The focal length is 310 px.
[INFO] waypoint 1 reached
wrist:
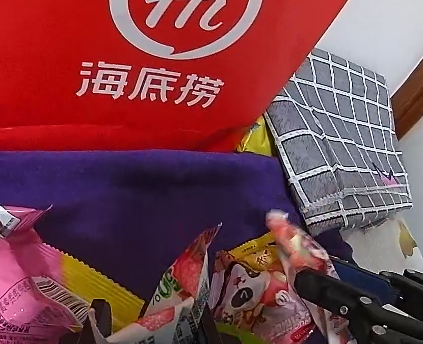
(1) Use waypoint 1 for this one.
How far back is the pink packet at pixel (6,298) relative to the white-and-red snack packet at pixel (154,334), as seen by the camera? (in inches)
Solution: 0.8 inches
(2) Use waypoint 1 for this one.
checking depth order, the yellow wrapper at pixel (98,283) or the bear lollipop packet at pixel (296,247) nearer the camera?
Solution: the yellow wrapper
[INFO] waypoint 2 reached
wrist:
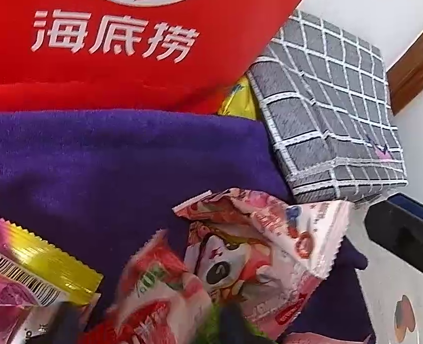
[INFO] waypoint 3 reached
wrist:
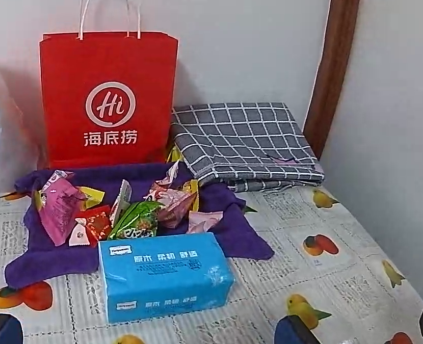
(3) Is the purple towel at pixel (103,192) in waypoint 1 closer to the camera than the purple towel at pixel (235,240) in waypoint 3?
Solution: yes
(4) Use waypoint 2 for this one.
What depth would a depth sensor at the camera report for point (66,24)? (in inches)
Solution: 5.5 inches
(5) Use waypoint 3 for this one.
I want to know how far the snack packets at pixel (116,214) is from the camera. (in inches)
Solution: 16.1 inches
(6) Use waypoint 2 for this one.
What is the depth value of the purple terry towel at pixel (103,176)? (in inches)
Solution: 8.0 inches
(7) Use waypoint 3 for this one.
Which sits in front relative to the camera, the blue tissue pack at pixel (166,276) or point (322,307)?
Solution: the blue tissue pack at pixel (166,276)
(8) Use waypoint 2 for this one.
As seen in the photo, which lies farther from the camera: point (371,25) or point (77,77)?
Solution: point (371,25)
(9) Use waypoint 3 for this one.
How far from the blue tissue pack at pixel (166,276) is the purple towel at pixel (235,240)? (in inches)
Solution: 6.0 inches
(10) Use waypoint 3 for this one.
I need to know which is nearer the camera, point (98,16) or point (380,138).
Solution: point (98,16)
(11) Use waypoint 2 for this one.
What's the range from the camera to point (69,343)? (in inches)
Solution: 3.2 inches
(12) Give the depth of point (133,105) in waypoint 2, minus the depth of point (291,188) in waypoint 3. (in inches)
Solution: -18.2 inches
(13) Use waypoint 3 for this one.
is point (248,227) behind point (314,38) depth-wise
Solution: no
